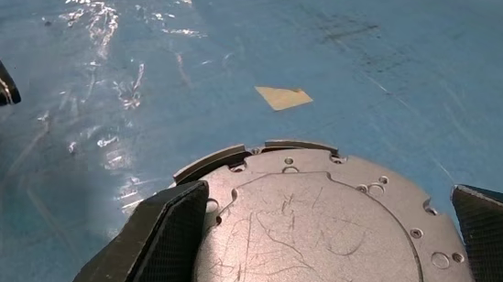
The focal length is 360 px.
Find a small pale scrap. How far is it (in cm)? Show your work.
Location: (281, 99)
Edge pixels: (264, 98), (312, 101)
Apparent size = √((312 - 264)² + (101 - 98)²) = 48 px
Real size ≈ 2.8 cm
Depth = focal length × real size / apparent size = 360 × 2.8 / 48 = 21.0 cm
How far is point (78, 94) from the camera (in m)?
0.217
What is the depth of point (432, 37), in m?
0.270
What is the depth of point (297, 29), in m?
0.280
